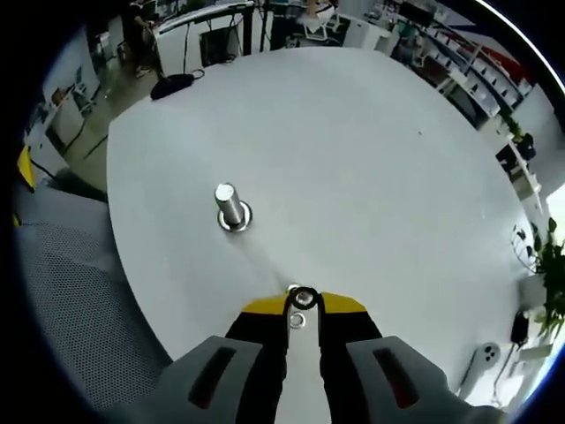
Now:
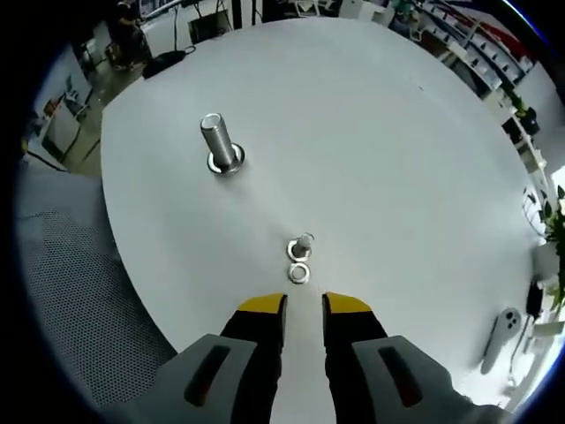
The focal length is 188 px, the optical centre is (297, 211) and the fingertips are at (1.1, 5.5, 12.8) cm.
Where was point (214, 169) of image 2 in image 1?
[223, 225]
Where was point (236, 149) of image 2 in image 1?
[244, 208]
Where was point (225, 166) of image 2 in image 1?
[234, 224]
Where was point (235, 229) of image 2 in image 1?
[242, 280]
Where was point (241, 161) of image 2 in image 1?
[249, 220]
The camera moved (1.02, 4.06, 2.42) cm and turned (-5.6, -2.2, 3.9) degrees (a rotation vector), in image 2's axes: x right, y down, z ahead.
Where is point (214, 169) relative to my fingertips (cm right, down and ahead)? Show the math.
Match in image 1: (223, 225)
Lens distortion: too large to triangulate
Estimated depth ≈ 15.9 cm
Right of the camera ≈ -7.7 cm
Down from the camera ≈ -4.0 cm
From the fingertips = (right, down, depth) - fingertips = (-7.7, -4.0, 15.9) - (1.1, 5.5, 12.8) = (-8.8, -9.5, 3.1) cm
Would the fingertips close on that exact spot? no
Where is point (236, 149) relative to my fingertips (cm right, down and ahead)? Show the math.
Match in image 1: (244, 208)
Lens distortion: too large to triangulate
Estimated depth ≈ 16.5 cm
Right of the camera ≈ -5.8 cm
Down from the camera ≈ -5.9 cm
From the fingertips = (right, down, depth) - fingertips = (-5.8, -5.9, 16.5) - (1.1, 5.5, 12.8) = (-6.9, -11.4, 3.7) cm
Would the fingertips close on that exact spot? no
